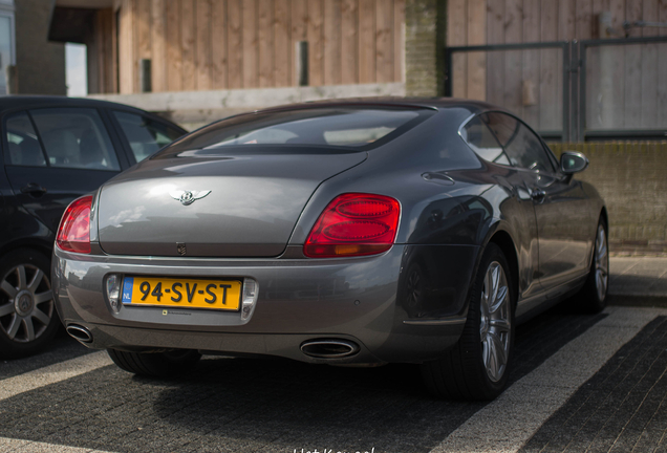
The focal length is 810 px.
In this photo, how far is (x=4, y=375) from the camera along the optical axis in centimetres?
429

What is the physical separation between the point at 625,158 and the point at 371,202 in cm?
631

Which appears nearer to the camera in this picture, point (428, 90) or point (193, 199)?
point (193, 199)

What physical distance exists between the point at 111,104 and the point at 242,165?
105 inches

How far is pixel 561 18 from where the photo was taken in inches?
488

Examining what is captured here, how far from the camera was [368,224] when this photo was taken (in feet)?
10.2

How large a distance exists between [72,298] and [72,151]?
2.07 m

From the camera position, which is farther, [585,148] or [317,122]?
[585,148]

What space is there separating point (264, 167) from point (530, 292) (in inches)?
69.1

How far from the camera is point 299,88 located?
10.5m

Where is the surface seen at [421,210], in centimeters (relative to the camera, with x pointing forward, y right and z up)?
(322, 35, 6)

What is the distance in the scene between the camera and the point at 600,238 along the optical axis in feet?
19.7

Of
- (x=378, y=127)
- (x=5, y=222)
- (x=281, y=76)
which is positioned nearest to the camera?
(x=378, y=127)

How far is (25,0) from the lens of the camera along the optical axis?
27281mm

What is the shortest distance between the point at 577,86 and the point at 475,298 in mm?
6729

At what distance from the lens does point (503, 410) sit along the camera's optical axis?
3.54 meters

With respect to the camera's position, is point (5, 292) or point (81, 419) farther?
point (5, 292)

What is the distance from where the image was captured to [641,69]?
9414 mm

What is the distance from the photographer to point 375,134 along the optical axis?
3.74 meters

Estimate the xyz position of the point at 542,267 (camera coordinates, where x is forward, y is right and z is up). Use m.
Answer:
(4.45, 1.16, -0.23)

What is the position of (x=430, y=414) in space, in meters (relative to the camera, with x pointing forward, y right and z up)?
(3.47, 0.42, -0.81)

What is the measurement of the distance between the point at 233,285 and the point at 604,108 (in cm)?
756

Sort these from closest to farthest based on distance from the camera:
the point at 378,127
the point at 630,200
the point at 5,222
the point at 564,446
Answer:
the point at 564,446 → the point at 378,127 → the point at 5,222 → the point at 630,200
